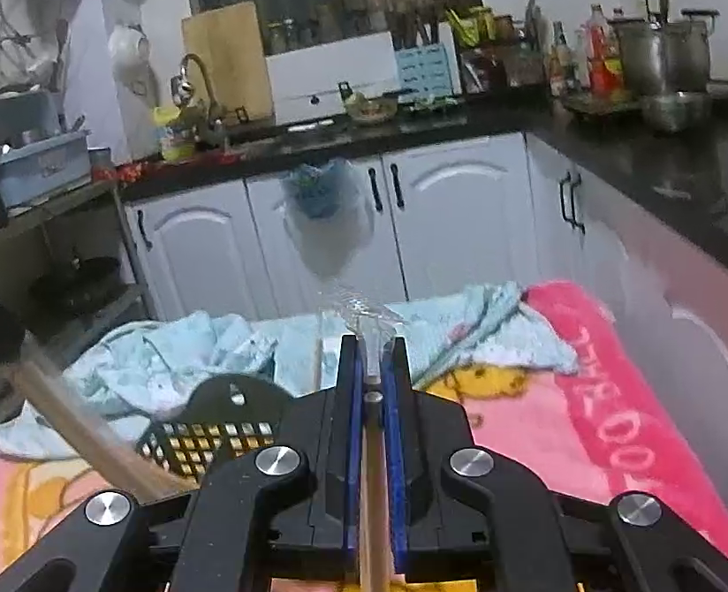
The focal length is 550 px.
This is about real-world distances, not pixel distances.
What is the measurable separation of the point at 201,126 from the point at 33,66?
0.699 meters

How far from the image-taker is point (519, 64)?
1.733 meters

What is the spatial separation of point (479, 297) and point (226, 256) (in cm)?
108.9

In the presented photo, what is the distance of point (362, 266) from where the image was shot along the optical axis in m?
1.637

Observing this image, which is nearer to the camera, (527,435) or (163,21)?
(527,435)

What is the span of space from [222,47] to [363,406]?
2108 millimetres

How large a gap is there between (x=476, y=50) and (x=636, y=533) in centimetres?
197.1

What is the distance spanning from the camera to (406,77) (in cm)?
187.3

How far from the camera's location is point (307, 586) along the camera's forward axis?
1.280ft

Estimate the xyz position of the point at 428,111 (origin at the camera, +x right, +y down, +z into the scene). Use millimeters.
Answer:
(219, -613, 1737)

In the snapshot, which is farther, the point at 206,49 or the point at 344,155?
the point at 206,49

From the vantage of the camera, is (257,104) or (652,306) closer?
(652,306)

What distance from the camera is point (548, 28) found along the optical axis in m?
1.719

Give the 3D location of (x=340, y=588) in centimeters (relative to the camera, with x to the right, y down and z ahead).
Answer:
(-1.9, 23.1, 38.4)

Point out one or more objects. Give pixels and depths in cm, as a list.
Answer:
- pink cartoon blanket (598, 436): 47.3 cm

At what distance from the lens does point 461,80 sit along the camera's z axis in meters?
1.860

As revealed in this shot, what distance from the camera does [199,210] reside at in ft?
5.289

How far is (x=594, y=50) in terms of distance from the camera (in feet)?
4.711
